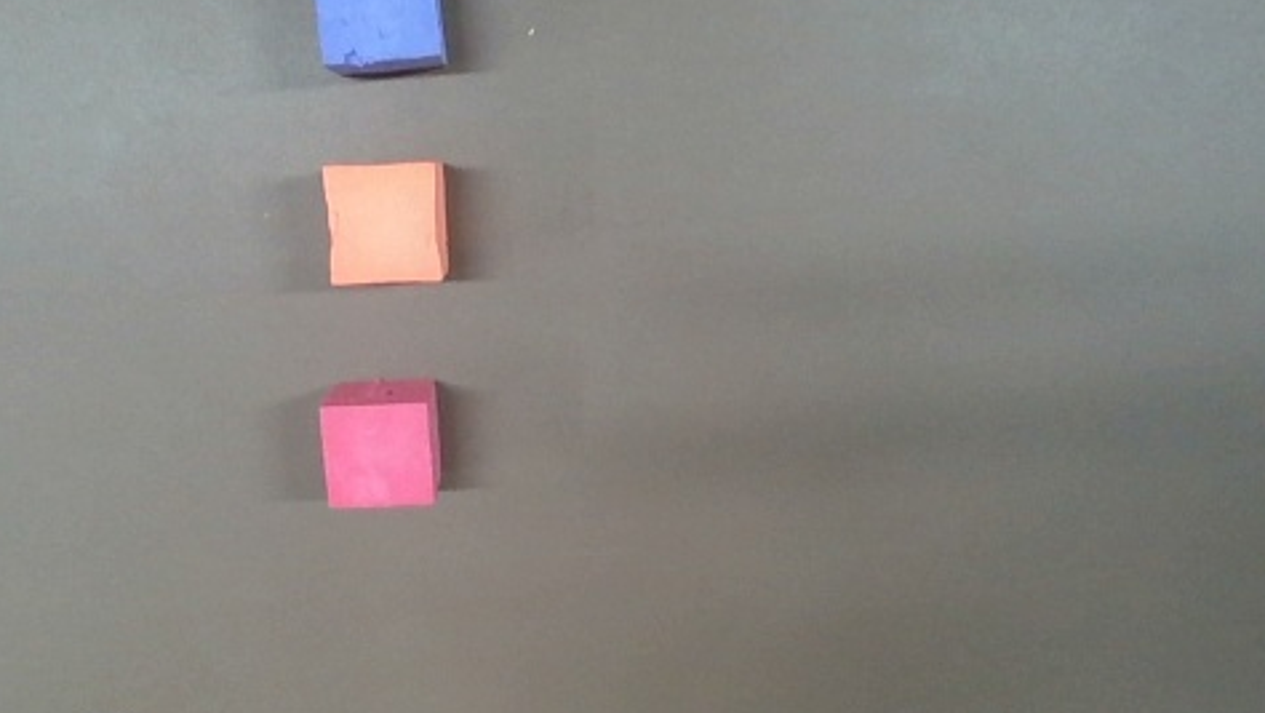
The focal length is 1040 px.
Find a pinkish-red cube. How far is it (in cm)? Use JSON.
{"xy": [380, 447], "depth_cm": 57.1}
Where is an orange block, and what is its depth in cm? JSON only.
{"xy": [385, 222], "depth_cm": 54.1}
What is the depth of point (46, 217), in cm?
59.6
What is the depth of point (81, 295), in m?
0.606
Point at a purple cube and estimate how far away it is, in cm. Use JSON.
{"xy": [380, 4], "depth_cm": 51.5}
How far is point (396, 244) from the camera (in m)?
0.544
